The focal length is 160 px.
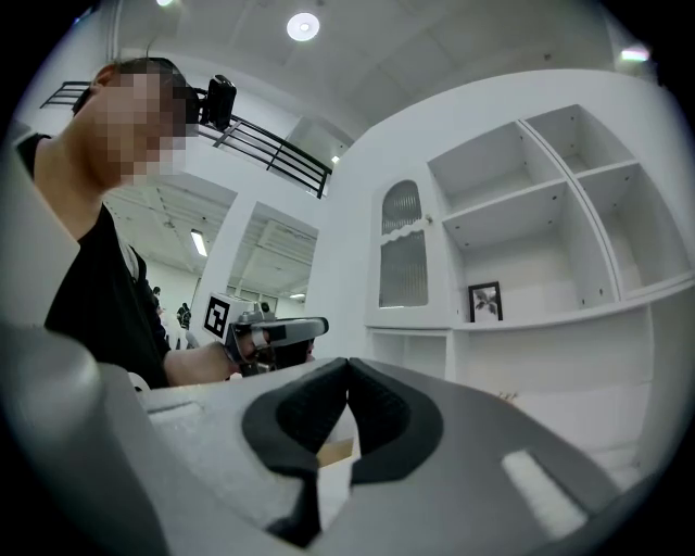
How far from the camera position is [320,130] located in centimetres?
296.7

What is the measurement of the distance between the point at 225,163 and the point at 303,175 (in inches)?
47.03

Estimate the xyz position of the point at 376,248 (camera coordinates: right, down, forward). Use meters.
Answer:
(0.110, -0.113, 0.650)

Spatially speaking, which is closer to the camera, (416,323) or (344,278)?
(416,323)

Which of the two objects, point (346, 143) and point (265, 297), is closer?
point (346, 143)

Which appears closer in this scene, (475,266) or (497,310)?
(497,310)

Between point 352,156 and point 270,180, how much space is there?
3.712 ft

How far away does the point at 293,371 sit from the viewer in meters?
0.085

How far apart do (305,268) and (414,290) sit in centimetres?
350.0

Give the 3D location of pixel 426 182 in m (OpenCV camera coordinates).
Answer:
(0.287, -0.346, 0.528)

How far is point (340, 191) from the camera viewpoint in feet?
6.036

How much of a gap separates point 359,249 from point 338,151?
12.056 ft

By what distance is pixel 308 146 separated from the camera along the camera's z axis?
129.96 inches

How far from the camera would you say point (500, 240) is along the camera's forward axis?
0.477 meters

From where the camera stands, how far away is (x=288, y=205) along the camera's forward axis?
1735 mm

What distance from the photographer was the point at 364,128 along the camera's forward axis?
11.212 ft

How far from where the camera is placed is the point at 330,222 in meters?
1.782

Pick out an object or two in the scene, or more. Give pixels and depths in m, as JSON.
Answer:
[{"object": "door", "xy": [402, 261], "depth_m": 0.541}]
